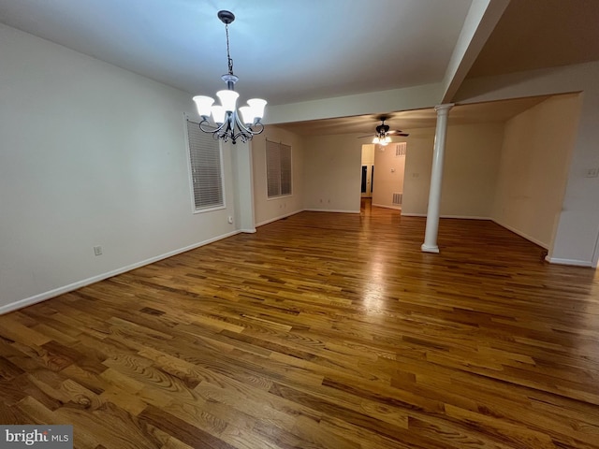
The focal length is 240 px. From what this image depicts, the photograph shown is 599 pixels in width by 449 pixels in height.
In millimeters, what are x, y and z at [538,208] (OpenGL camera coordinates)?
(4551, 312, -4516)

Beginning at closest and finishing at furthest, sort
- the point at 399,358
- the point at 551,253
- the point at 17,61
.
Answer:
the point at 399,358 → the point at 17,61 → the point at 551,253

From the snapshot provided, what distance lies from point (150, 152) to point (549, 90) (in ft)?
18.3

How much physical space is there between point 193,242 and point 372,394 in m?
3.88

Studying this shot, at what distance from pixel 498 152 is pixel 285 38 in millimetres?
6948

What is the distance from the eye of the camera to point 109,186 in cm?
306

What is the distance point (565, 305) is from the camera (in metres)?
2.40

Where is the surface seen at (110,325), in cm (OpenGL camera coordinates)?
(-167, -90, -210)

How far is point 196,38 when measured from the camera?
244cm

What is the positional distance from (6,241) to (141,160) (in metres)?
1.66

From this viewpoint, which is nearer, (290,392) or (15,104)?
(290,392)

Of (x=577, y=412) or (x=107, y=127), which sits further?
(x=107, y=127)

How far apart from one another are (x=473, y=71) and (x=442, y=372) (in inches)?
147

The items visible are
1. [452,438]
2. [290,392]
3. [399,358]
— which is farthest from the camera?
[399,358]

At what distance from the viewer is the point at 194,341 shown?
74.8 inches

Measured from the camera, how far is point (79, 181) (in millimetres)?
2768

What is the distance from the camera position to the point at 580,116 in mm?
3156

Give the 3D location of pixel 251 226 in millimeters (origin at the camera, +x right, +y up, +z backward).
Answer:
(-1111, -54, -5469)

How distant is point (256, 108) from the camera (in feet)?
7.93

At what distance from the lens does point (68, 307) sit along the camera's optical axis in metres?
2.41

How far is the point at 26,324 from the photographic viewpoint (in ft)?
7.00

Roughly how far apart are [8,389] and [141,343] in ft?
2.25

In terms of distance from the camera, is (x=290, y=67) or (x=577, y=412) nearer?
(x=577, y=412)
